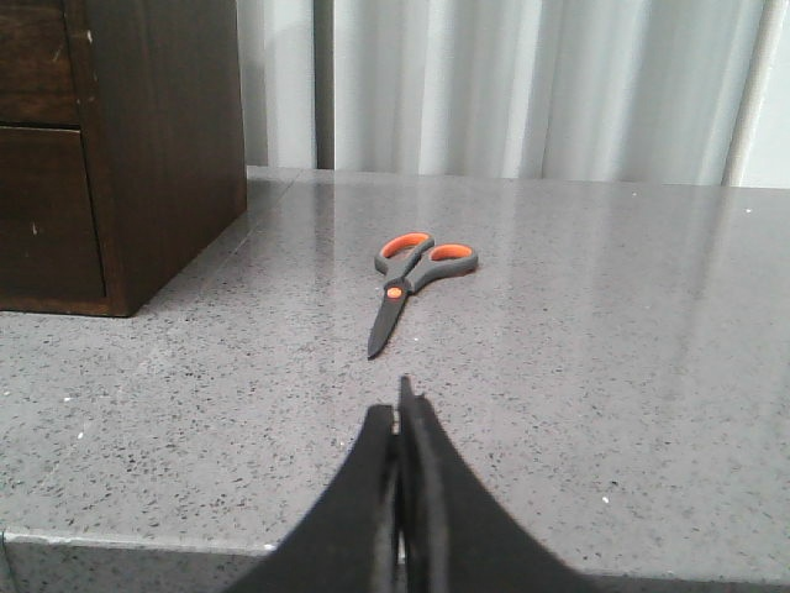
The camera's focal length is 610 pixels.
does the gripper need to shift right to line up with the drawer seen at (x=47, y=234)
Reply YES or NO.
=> NO.
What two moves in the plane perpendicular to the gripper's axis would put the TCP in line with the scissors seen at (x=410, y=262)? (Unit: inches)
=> 0.4 in to the right and 3.0 in down.
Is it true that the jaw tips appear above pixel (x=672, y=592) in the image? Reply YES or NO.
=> YES.
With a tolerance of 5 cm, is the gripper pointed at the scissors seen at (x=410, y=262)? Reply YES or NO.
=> NO.
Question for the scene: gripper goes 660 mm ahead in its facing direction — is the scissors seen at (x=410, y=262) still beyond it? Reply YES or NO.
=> NO.
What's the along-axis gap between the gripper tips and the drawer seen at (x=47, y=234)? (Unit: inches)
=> 9.3 in.
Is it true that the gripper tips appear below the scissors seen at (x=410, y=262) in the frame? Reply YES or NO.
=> YES.
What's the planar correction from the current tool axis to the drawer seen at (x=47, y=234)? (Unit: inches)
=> 7.9 in to the left and 1.0 in down.
